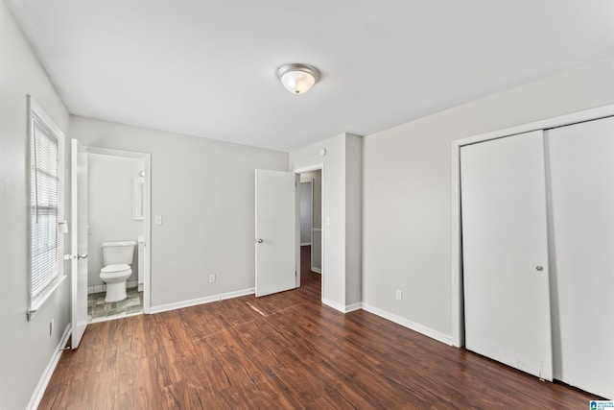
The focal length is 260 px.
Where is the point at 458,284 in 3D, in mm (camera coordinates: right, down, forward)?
(1502, 792, 2604)

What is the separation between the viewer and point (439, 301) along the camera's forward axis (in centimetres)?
277

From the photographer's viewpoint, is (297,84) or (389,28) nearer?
(389,28)

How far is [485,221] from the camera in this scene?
96.6 inches

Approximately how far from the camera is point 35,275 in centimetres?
187

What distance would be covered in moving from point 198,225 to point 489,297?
3.57 metres

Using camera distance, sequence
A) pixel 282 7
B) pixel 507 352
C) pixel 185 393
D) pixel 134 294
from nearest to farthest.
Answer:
pixel 282 7 → pixel 185 393 → pixel 507 352 → pixel 134 294

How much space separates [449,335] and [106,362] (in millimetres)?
3259

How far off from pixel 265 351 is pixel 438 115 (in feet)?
9.82

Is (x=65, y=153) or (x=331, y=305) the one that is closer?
(x=65, y=153)

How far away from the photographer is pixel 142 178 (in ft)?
14.9

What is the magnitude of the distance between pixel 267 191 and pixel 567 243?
3.49 m

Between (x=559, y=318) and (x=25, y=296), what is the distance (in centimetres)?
379

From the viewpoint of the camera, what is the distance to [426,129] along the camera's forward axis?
2936mm

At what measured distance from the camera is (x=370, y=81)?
2168mm

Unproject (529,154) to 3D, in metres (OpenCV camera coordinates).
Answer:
(1.85, -0.42, 2.19)

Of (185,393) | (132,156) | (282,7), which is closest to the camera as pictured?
(282,7)

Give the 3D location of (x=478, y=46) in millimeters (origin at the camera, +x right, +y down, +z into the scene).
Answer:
(1116, -1032, 1707)

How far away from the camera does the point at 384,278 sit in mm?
3377

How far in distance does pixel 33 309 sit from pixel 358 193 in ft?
10.9

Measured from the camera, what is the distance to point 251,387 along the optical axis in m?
2.00

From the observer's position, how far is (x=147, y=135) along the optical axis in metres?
3.41

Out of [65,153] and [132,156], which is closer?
[65,153]
